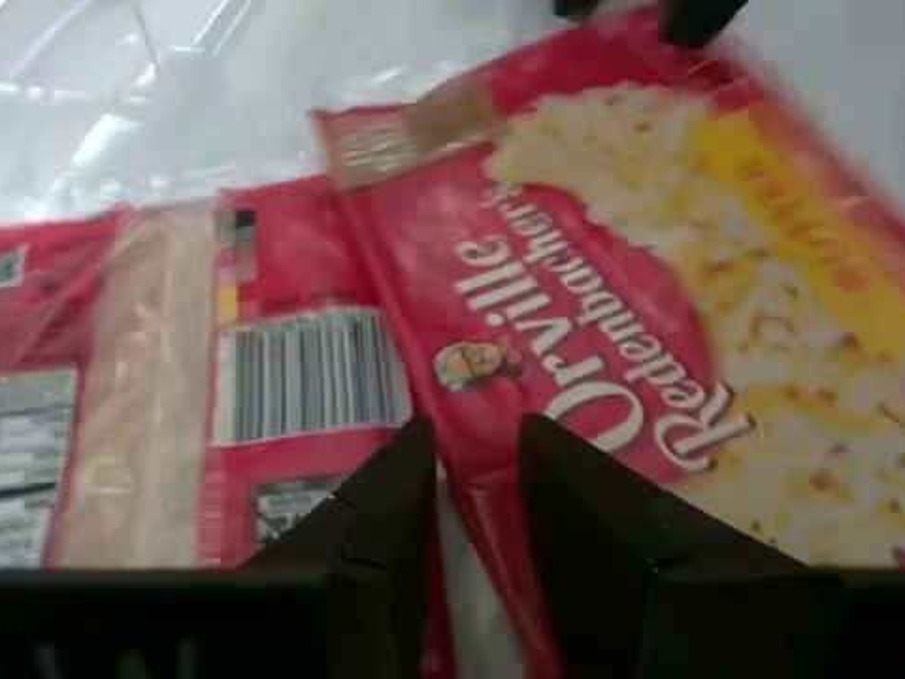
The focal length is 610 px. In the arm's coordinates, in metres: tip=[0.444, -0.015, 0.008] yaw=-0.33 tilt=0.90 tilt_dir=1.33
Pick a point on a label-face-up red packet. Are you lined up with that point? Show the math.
Label-face-up red packet: pixel (587, 359)
Where the gripper would land if lowered straight down: (478, 452)
Error right in the picture ≈ 0.020 m
Error up in the picture ≈ 0.015 m
Picture right, in the arm's axes = (cos(yaw), sin(yaw)) = (cos(-0.33), sin(-0.33)) = (0.946, -0.324)
Picture up, in the arm's axes = (-sin(yaw), cos(yaw)) = (0.324, 0.946)
Move = error right * picture right + error up * picture up = 0.020 * (0.946, -0.324) + 0.015 * (0.324, 0.946) = (0.024, 0.008) m
Target = tip + move = (0.444, -0.015) + (0.024, 0.008) = (0.468, -0.007) m
Distance to move = sqrt(0.024^2 + 0.008^2) = 0.025 m
Lined up (within 0.02 m)? 0.025 >= 0.02, so no
